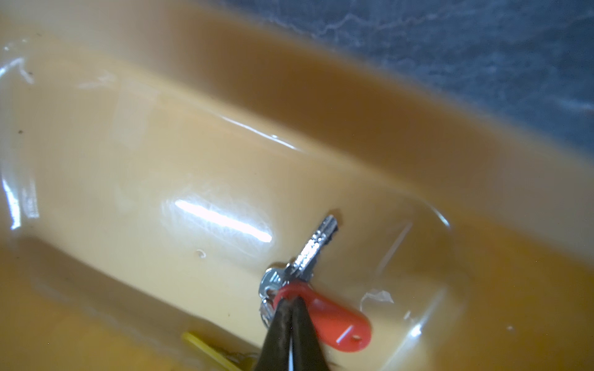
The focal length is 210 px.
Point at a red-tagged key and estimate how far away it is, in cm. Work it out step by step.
Position in the image: (343, 327)
Endpoints: (277, 292), (369, 342)
Apparent span = √((369 − 277)² + (342 − 292)²) = 105 px
Real span ≈ 4.9 cm
Depth = focal length × real span ÷ apparent span = 210 × 4.9 ÷ 105 = 9.8 cm
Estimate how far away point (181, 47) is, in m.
0.077
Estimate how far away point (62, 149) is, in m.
0.098
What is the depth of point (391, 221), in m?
0.083
